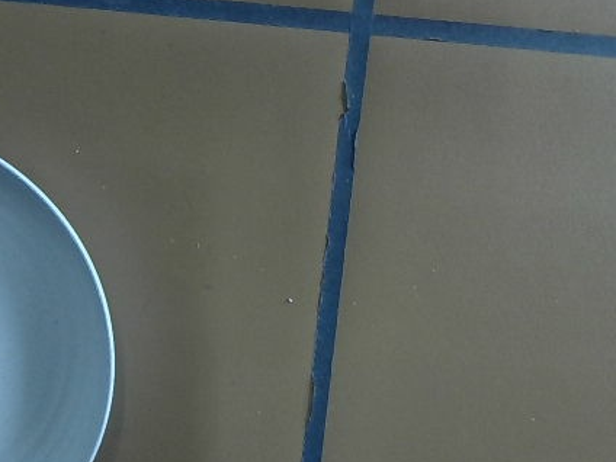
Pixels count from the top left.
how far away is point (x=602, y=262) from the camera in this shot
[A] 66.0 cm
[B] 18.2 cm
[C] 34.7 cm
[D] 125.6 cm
C
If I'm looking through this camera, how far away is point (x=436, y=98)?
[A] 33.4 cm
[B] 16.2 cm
A
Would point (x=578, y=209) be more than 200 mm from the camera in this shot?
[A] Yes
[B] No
A
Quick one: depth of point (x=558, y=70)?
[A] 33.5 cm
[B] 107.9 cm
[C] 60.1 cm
A
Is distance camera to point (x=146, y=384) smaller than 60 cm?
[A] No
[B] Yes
B
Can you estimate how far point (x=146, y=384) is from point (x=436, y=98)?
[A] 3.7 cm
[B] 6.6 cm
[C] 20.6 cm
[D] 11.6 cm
C
